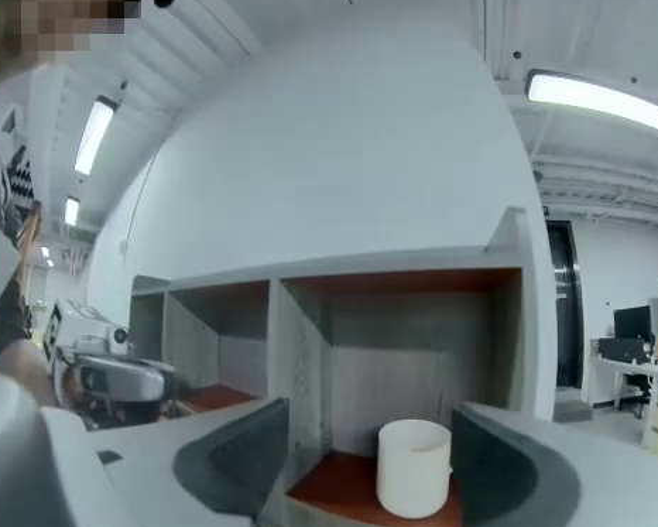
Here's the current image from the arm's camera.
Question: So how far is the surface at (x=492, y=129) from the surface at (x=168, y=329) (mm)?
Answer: 731mm

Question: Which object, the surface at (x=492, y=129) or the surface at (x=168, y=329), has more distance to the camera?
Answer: the surface at (x=168, y=329)

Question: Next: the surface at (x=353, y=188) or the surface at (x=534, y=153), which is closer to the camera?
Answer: the surface at (x=353, y=188)

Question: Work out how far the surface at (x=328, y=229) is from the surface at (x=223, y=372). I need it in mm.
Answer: 398mm

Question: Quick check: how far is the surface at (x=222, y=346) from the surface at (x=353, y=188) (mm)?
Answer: 449mm

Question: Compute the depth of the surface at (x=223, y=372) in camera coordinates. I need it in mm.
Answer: 442mm

